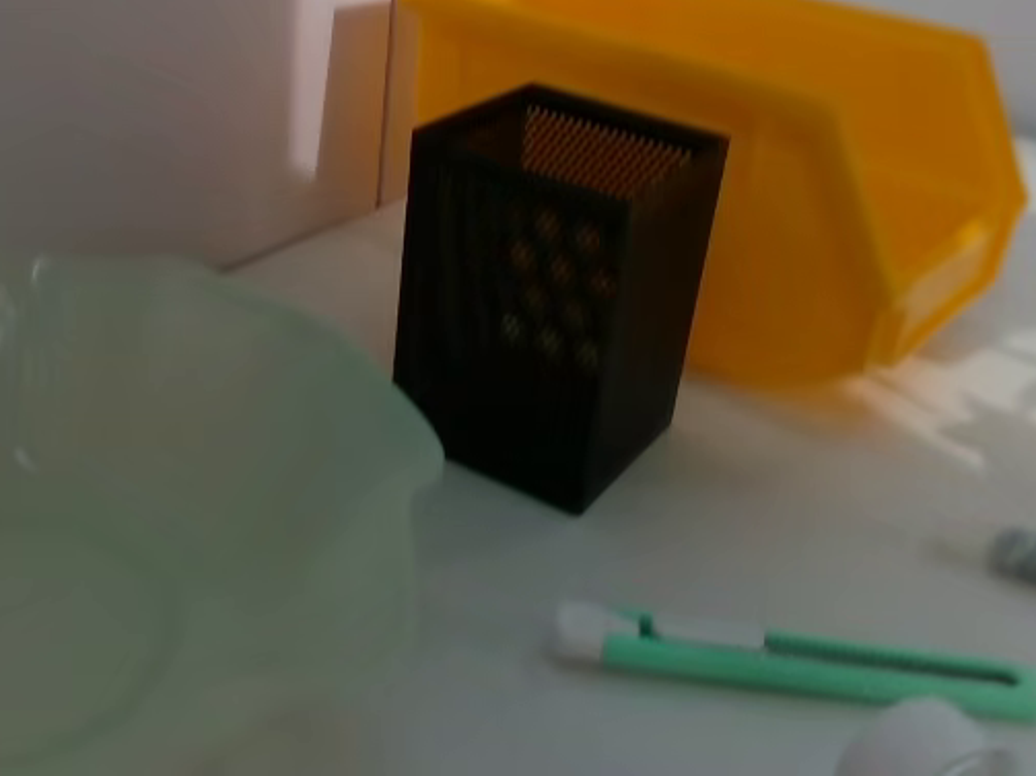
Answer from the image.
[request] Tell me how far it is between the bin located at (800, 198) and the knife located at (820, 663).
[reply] 15.5 centimeters
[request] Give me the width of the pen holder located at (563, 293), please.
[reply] 9.7 centimeters
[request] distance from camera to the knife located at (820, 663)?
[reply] 31.7 centimeters
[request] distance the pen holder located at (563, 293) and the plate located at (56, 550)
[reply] 15.3 centimeters
